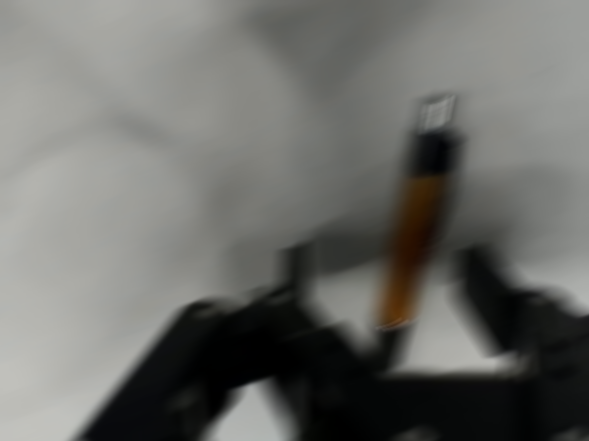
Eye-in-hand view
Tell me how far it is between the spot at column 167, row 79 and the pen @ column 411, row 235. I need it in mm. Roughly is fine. 100 millimeters
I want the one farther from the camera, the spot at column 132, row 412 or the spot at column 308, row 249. The spot at column 308, row 249
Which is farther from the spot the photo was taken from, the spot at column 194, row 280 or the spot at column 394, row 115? The spot at column 194, row 280
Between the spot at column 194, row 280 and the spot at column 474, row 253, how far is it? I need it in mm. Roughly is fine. 107 millimeters
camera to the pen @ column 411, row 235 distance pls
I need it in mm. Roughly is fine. 162 millimeters
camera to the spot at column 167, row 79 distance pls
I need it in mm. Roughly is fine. 148 millimeters
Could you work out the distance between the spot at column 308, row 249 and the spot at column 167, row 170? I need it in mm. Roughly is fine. 60 millimeters
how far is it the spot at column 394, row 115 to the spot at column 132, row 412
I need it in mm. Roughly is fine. 117 millimeters
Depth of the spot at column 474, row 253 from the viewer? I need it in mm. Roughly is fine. 155 millimeters
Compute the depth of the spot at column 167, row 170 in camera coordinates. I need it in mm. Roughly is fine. 162 millimeters
